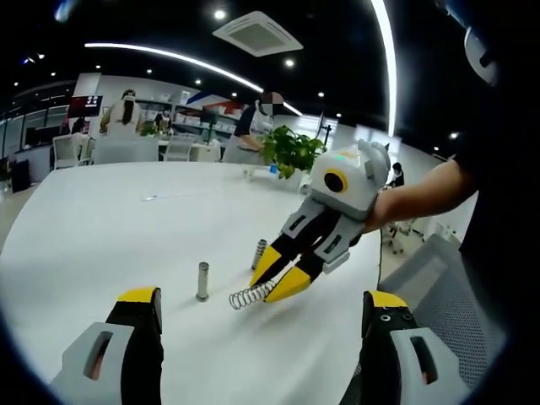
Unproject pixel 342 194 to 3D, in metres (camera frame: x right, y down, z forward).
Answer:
(0.078, -0.015, 0.172)

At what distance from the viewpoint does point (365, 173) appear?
0.15 m

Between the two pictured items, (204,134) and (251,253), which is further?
(204,134)

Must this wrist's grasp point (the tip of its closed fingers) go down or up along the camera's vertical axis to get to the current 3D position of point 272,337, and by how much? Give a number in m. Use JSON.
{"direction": "down", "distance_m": 0.091}

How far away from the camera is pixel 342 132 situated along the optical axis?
4.59m

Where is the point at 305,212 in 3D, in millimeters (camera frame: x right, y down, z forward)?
(47, 3, 210)

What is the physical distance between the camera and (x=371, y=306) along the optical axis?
8.1cm

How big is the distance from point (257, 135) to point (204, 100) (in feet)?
14.70

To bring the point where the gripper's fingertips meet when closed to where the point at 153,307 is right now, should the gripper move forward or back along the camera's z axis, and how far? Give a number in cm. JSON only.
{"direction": "back", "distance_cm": 4.4}

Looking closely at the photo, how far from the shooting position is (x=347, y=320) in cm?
20.9

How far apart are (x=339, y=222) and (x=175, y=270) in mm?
235

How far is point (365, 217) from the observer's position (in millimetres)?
179

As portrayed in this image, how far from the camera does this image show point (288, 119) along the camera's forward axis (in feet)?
17.53

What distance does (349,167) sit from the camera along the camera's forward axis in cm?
15.3

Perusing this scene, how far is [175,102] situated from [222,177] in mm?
4784

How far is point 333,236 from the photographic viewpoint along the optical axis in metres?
0.18

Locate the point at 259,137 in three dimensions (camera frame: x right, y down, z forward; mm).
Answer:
(-61, -611, 1423)

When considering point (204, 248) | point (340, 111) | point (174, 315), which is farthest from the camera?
point (340, 111)

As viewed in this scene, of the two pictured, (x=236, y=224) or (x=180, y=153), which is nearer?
(x=236, y=224)

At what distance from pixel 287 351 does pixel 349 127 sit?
5558mm

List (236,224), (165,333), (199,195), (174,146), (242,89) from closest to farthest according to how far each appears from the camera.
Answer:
(165,333) → (236,224) → (199,195) → (174,146) → (242,89)

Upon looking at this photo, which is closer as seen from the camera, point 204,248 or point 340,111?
point 204,248

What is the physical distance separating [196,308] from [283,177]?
0.78m

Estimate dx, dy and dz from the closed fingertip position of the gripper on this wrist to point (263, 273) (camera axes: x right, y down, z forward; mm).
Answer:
(-7, 7, 58)

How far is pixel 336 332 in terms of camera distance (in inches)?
7.34

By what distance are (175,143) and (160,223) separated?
9.285ft

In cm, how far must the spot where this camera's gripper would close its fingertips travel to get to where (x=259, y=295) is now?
5.7
